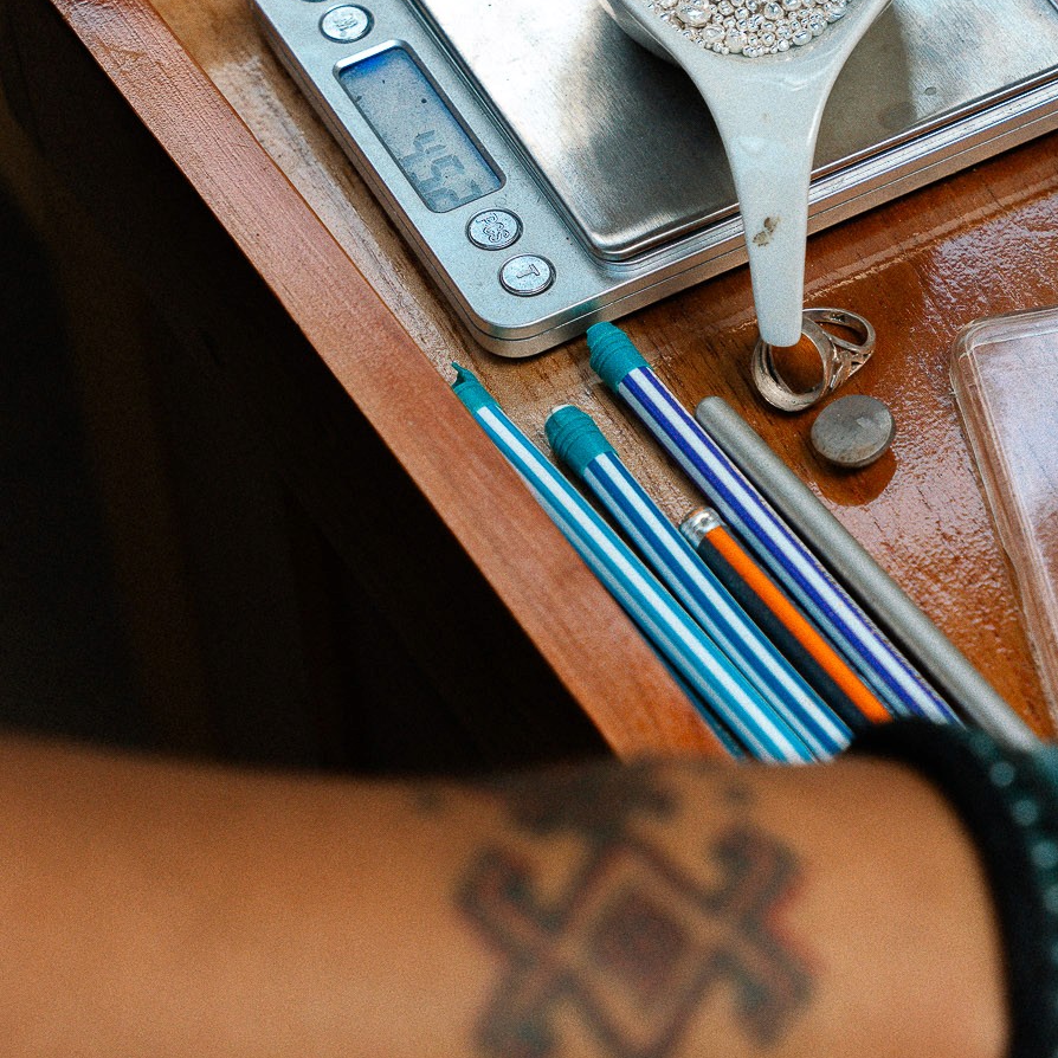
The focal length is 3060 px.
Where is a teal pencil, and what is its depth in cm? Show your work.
Pixel: (636, 587)
Edges: (458, 362), (782, 756)
Size in pixels = sqrt((782 - 458)**2 + (756 - 362)**2) = 510 px
True size ~ 7.5 cm
Distance from the camera = focal length * true size / size in pixels = 3060 * 7.5 / 510 = 45.0 cm
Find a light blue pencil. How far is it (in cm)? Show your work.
Pixel: (763, 527)
Edges: (591, 328), (936, 721)
Size in pixels = sqrt((936 - 591)**2 + (721 - 328)**2) = 523 px
True size ~ 7.8 cm
Distance from the camera = focal length * true size / size in pixels = 3060 * 7.8 / 523 = 45.6 cm
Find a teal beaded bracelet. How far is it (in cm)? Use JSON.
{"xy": [1046, 1002], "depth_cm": 34.7}
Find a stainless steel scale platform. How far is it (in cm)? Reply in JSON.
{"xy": [610, 118], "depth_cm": 49.9}
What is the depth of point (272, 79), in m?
0.521
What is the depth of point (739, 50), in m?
0.485
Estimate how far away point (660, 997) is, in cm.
34.6
